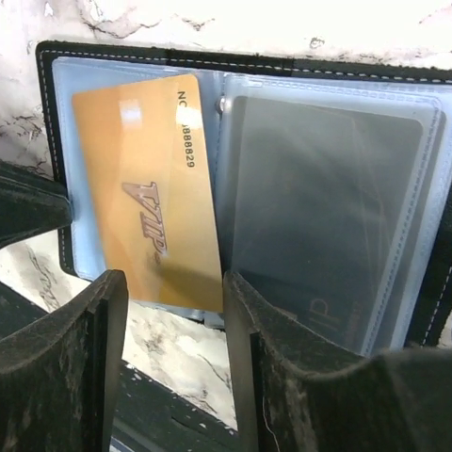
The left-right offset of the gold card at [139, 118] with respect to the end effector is 1 centimeter to the left.
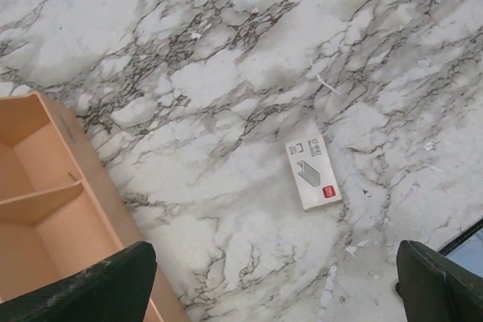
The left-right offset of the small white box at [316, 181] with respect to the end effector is 2 centimeters to the right.
